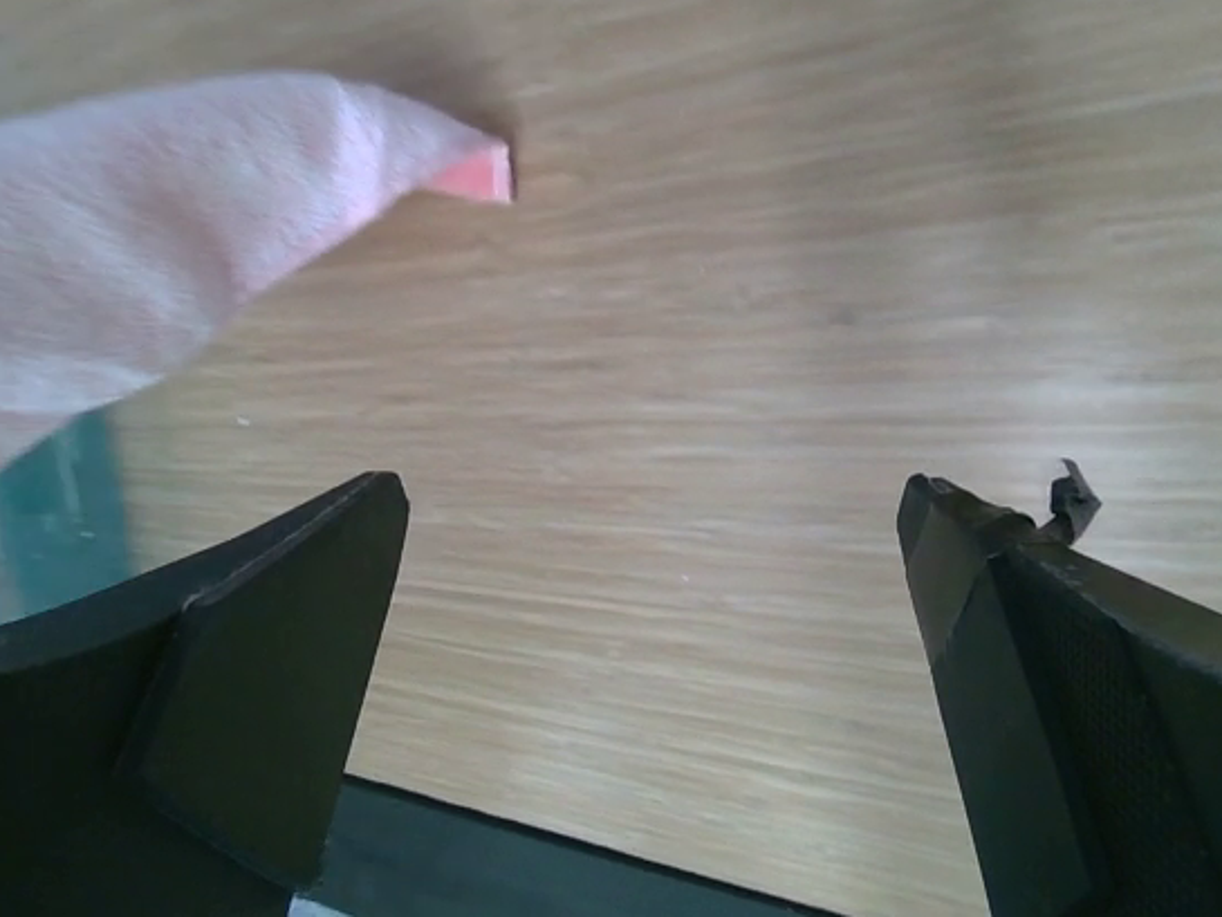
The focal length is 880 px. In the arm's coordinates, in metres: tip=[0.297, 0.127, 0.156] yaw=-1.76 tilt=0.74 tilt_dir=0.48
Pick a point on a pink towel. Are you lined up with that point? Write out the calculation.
Pink towel: at (115, 223)
Spot straight below the gripper: (887, 311)
Offset right in the image ≈ -0.201 m
Offset up in the image ≈ 0.026 m
Image right, in the arm's axes = (cos(yaw), sin(yaw)) = (cos(-1.76), sin(-1.76)) = (-0.188, -0.982)
Image up, in the arm's axes = (-sin(yaw), cos(yaw)) = (0.982, -0.188)
Move = offset right * image right + offset up * image up = -0.201 * (-0.188, -0.982) + 0.026 * (0.982, -0.188) = (0.063, 0.192) m
Goal = tip + move = (0.297, 0.127) + (0.063, 0.192) = (0.360, 0.319) m
Distance to move = sqrt(0.063^2 + 0.192^2) = 0.202 m
Lined up (within 0.02 m)? 0.202 >= 0.02, so no
